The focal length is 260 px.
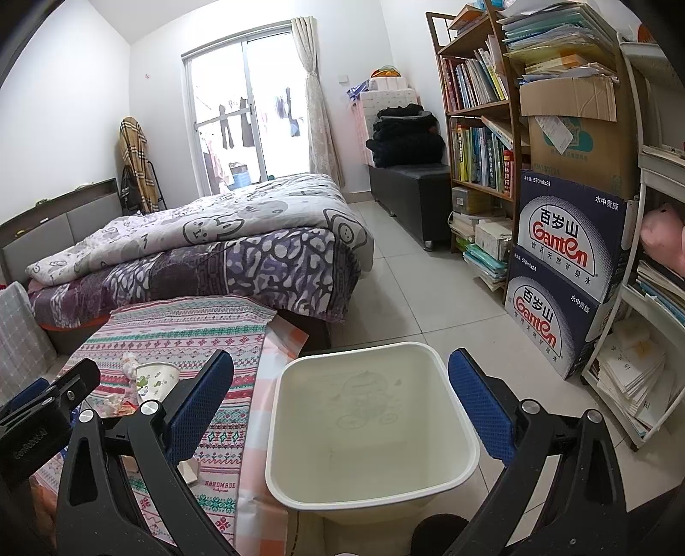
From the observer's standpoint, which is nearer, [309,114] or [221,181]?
[309,114]

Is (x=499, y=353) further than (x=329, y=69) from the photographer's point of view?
No

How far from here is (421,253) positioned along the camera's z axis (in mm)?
1261

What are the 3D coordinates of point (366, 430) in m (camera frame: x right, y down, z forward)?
(0.044, 0.286, 0.441)

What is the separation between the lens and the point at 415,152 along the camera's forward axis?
1.564 meters

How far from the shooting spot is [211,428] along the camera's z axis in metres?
0.265

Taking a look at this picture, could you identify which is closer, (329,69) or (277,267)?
(277,267)

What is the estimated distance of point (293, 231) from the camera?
2.101 ft

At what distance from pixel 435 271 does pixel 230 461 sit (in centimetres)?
103.8

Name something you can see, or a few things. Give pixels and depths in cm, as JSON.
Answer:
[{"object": "white bin", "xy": [368, 428], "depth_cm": 43.9}, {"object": "dark bench", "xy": [411, 188], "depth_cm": 120.1}, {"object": "bookshelf", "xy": [480, 128], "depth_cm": 79.0}]

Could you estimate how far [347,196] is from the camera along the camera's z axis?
2.527 meters

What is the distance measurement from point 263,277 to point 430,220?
87.3 cm

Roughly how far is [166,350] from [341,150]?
236.3cm

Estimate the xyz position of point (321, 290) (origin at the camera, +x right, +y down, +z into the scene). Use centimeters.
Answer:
(-4.8, 2.3, 59.6)

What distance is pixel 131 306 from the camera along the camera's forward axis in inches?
23.25

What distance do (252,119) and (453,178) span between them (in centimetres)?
216.1

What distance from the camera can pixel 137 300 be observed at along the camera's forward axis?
0.607m

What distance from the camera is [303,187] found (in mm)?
1100
